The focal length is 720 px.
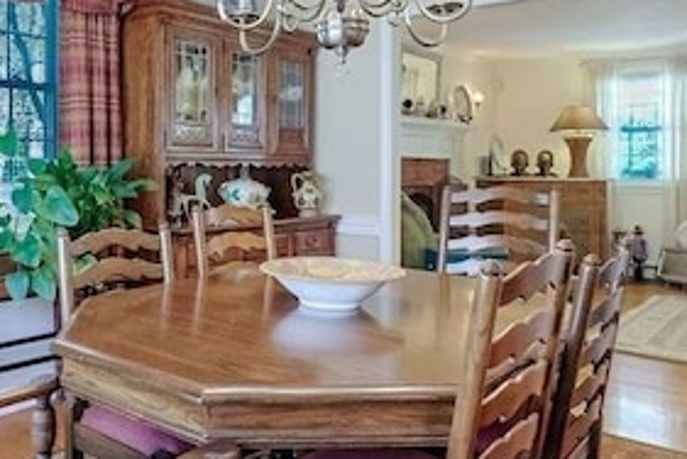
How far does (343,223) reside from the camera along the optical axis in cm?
451

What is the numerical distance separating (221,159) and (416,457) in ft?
7.69

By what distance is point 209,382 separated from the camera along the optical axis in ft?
4.57

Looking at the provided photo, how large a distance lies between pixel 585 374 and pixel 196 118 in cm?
228

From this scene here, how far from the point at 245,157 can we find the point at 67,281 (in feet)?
7.03

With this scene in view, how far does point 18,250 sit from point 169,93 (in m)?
1.17

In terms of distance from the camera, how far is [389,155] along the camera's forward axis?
4.37 metres

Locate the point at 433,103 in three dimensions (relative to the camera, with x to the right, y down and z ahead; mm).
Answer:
(788, -1189, 6769)

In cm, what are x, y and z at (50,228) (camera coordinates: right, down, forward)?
(-116, 0, 270)

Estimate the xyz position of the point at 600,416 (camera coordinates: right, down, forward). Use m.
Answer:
(0.65, 0.48, 2.14)

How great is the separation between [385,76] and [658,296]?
349 centimetres

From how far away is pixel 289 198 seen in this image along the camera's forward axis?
453 cm

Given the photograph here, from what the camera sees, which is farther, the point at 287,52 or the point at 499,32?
the point at 499,32

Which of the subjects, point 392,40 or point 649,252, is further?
point 649,252

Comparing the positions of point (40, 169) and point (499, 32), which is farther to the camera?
point (499, 32)

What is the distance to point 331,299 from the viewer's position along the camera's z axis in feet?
6.45

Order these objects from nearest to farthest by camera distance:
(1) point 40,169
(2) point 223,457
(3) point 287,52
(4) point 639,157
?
(2) point 223,457, (1) point 40,169, (3) point 287,52, (4) point 639,157

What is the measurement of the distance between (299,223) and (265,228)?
4.96 feet

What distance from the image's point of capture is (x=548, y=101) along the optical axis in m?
8.02

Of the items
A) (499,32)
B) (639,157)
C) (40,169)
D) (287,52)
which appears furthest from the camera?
(639,157)

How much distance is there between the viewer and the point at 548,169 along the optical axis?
25.3 feet

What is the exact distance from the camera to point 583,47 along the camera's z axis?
24.3ft

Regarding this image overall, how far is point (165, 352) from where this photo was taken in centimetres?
155
